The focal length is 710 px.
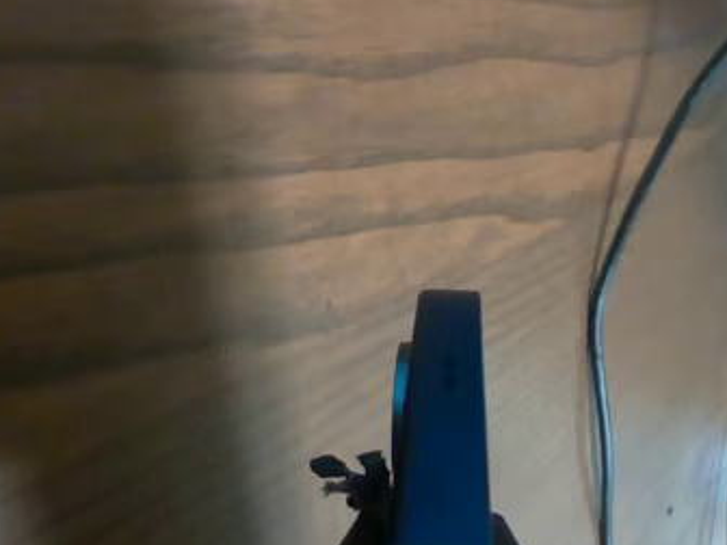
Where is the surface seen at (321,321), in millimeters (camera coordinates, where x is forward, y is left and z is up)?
(153, 9, -11)

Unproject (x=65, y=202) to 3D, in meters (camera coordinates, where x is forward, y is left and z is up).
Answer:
(0.110, 0.044, 0.010)

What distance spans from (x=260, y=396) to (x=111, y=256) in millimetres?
44

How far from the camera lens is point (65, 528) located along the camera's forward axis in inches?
4.69

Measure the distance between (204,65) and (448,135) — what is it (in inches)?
2.71

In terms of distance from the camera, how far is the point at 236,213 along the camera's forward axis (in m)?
0.13

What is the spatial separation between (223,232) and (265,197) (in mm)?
11

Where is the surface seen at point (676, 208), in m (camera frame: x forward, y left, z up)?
(0.291, -0.134, 0.028)

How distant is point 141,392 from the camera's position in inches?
4.92

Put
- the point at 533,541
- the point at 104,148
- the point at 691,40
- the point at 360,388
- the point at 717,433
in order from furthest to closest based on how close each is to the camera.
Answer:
the point at 717,433 → the point at 691,40 → the point at 533,541 → the point at 360,388 → the point at 104,148

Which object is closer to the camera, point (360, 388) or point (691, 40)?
point (360, 388)

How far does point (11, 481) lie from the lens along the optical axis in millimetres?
112

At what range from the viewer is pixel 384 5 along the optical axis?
0.15 metres

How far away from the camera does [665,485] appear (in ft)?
1.16

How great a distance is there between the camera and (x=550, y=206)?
214 mm

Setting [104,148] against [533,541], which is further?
[533,541]

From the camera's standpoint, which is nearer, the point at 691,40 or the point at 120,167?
the point at 120,167

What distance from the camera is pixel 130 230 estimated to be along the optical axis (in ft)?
0.39

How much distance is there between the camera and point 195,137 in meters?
0.12

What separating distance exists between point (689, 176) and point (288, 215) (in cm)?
22.3

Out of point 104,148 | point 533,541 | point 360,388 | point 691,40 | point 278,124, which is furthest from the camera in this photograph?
point 691,40

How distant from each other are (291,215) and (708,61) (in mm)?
232

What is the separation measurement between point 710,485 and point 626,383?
19.5 cm
